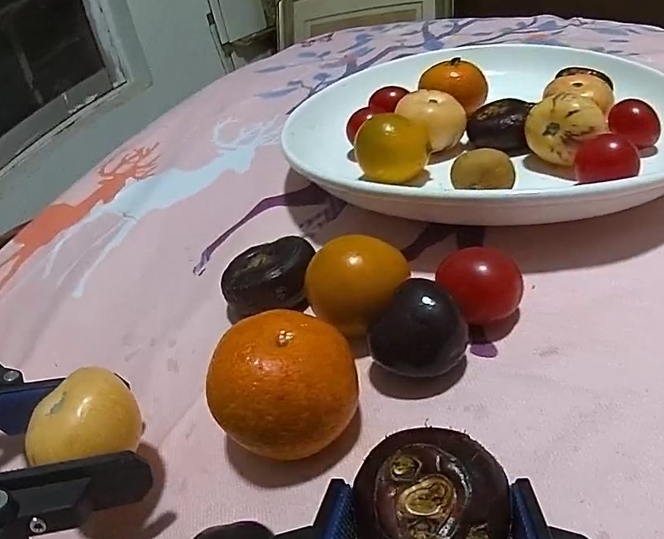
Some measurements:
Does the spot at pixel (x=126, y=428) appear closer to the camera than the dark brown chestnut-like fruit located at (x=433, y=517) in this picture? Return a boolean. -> False
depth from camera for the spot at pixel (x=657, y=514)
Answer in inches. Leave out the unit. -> 3.8
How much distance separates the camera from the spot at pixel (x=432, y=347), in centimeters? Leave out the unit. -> 14.7
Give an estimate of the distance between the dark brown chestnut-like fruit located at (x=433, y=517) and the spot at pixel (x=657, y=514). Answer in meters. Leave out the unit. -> 0.065
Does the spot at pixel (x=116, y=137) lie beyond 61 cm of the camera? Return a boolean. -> True
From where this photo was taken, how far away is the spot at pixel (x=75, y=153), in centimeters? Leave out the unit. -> 126.5
